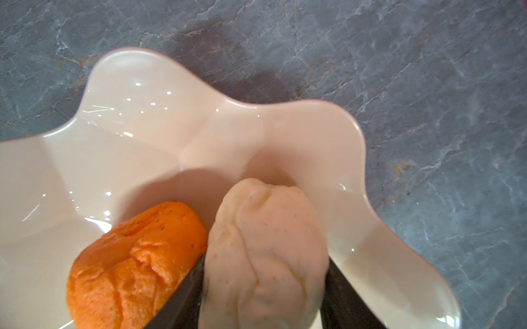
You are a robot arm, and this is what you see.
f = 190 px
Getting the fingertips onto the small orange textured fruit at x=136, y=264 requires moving 5.2 cm to the left, 1.4 cm up and 0.9 cm back.
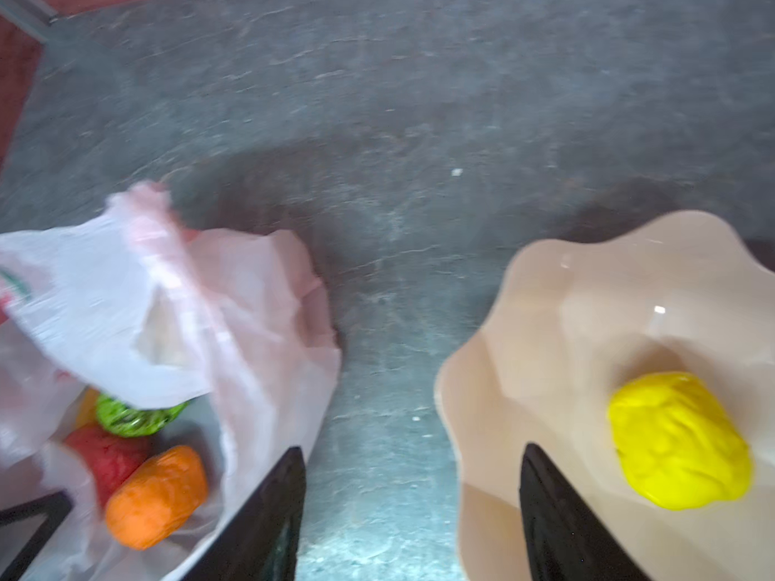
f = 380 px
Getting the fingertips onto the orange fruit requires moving 18.7 cm to the left, 19.2 cm down and 11.8 cm forward.
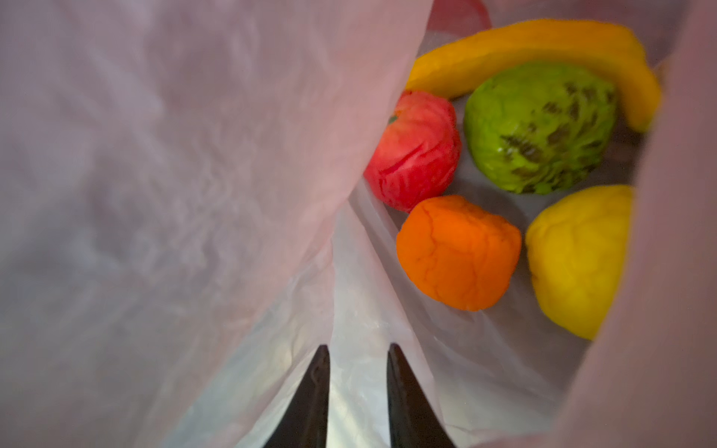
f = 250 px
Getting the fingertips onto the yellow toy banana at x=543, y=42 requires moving 11.3 cm to the right, 10.7 cm up and 11.1 cm forward.
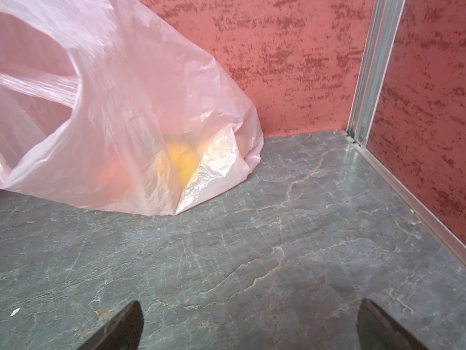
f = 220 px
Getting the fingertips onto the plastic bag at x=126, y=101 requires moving 8.8 cm to the left, 6.9 cm up and 11.6 cm forward.
